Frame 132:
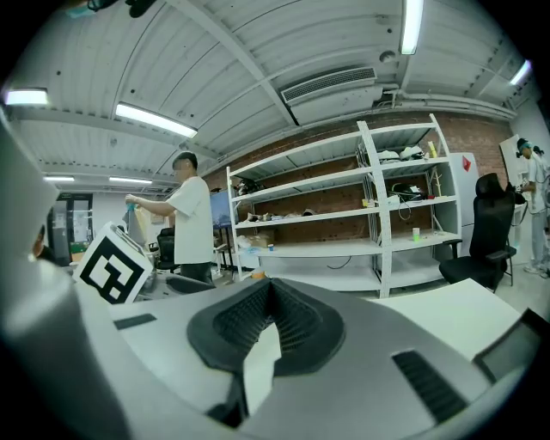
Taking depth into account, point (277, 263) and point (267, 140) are 7 ft apart.
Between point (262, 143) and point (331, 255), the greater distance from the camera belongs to point (262, 143).
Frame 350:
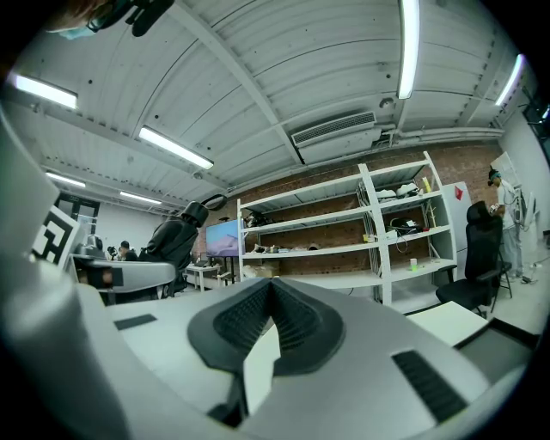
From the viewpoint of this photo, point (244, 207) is 7 ft away.
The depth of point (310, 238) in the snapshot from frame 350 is 7 ft.
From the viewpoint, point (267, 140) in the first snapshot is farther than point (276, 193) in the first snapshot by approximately 1 ft.
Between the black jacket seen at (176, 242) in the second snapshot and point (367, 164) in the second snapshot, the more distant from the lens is point (367, 164) in the second snapshot.
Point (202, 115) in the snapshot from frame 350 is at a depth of 4 ft.
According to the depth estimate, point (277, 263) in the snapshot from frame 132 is 7 ft from the camera.
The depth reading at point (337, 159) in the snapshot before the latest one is 6 ft.
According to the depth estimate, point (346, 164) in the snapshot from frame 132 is 6 ft from the camera.
